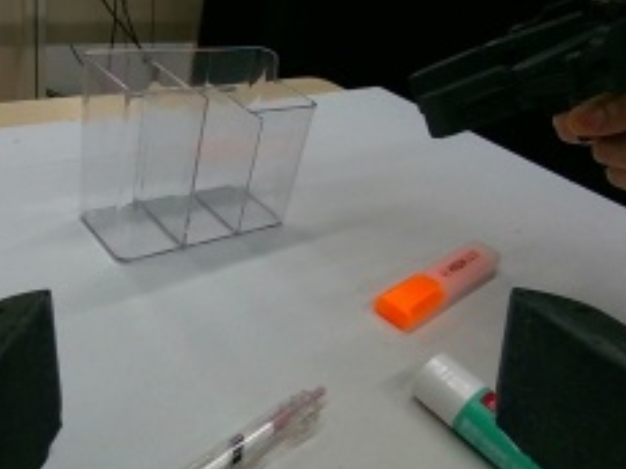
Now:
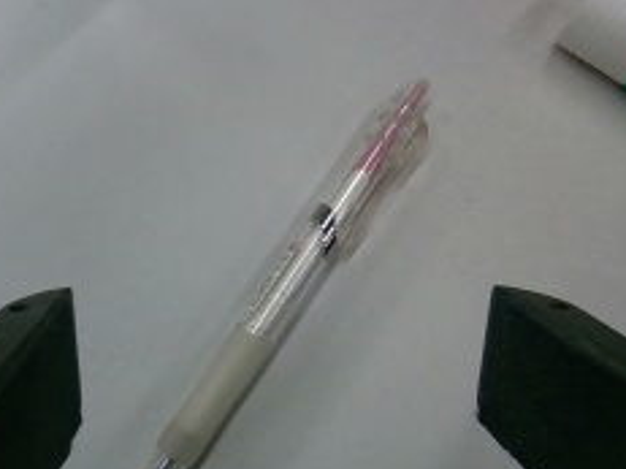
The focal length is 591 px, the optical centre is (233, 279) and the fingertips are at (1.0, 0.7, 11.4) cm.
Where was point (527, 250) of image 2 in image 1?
out of view
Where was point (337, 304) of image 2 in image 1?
out of view
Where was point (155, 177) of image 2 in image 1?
[132, 391]
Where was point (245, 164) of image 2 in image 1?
[194, 400]
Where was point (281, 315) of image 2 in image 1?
out of view
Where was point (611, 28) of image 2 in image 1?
[438, 385]
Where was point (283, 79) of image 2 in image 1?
[233, 362]
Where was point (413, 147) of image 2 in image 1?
[308, 423]
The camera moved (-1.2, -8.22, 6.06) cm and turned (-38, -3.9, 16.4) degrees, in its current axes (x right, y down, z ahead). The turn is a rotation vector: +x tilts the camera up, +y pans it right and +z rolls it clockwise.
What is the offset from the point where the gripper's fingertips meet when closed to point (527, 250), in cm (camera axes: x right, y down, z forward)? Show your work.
Same point in image 1: out of view, so can't triangulate
Depth ≈ 17.4 cm
Right of the camera = (x − centre x) × depth / focal length = (527 − 233) × 17.4 / 591 = 8.7 cm
Down from the camera = (y − centre y) × depth / focal length = (250 − 279) × 17.4 / 591 = -0.9 cm
From the fingertips = (right, down, depth) − fingertips = (8.7, -0.9, 17.4) − (1.0, 0.7, 11.4) = (7.7, -1.6, 6.0) cm
If I closed now, would that point be between the fingertips? no
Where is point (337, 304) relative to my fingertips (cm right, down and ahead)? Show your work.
Same point in image 1: out of view, so can't triangulate
Depth ≈ 17.1 cm
Right of the camera = (x − centre x) × depth / focal length = (337 − 233) × 17.1 / 591 = 3.0 cm
Down from the camera = (y − centre y) × depth / focal length = (304 − 279) × 17.1 / 591 = 0.7 cm
From the fingertips = (right, down, depth) − fingertips = (3.0, 0.7, 17.1) − (1.0, 0.7, 11.4) = (2.0, 0.0, 5.7) cm
If I closed now, would that point be between the fingertips? no
